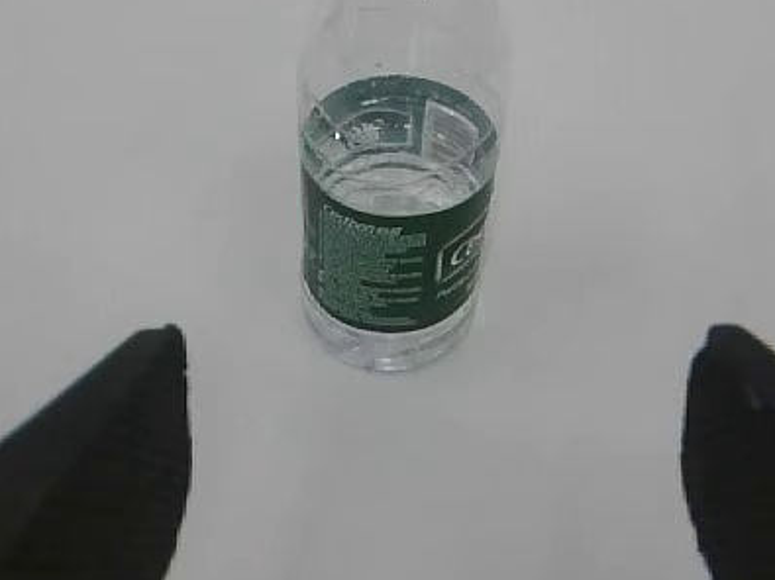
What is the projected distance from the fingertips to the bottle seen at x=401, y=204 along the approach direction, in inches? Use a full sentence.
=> The fingertips would draw even with the bottle seen at x=401, y=204 after a forward move of 5.4 in.
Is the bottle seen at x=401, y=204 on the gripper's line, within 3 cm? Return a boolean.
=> false
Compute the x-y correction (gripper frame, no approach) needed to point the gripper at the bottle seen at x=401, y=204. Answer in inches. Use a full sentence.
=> To center the bottle seen at x=401, y=204 on the tool axis, the gripper moves 0.2 in to the left and 1.9 in down.
